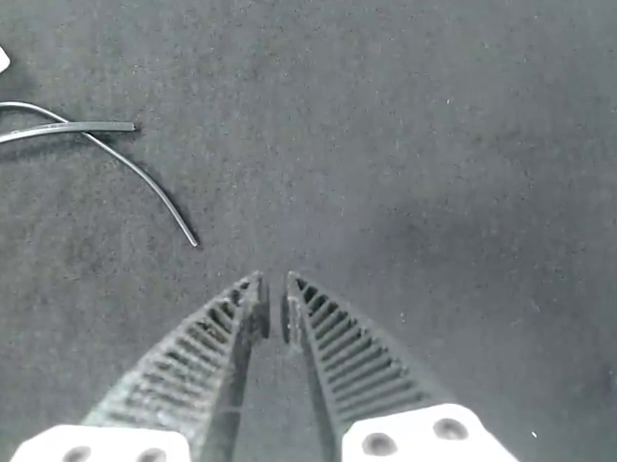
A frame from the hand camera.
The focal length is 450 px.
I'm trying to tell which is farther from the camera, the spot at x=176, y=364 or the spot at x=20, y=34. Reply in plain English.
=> That's the spot at x=20, y=34.
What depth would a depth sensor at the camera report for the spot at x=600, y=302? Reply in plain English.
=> The spot at x=600, y=302 sits about 211 mm away.
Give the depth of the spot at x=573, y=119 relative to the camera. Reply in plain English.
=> Depth: 219 mm.
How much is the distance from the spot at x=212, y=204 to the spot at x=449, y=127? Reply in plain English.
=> Just about 119 mm.
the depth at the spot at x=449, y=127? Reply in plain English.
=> 218 mm from the camera.
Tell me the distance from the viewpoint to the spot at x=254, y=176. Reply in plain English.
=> Its depth is about 214 mm.
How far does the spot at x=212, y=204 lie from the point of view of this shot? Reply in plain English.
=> Depth: 213 mm.
